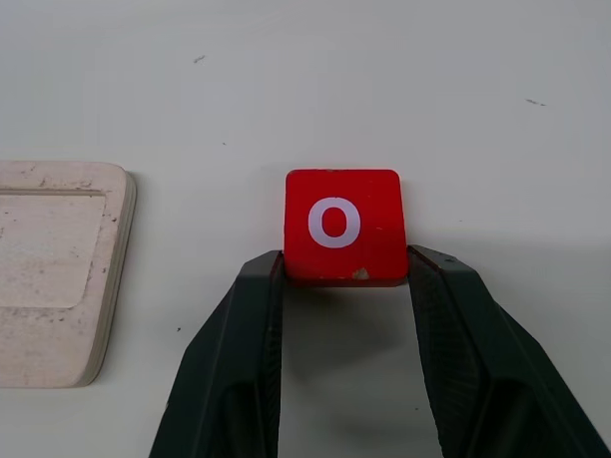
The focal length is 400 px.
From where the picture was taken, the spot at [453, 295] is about 0.071 m away.
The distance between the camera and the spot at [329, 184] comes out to 0.103 m.
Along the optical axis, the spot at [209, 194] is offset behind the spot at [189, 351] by 0.061 m.
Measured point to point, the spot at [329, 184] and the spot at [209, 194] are 0.044 m apart.
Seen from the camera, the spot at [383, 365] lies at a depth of 0.104 m.
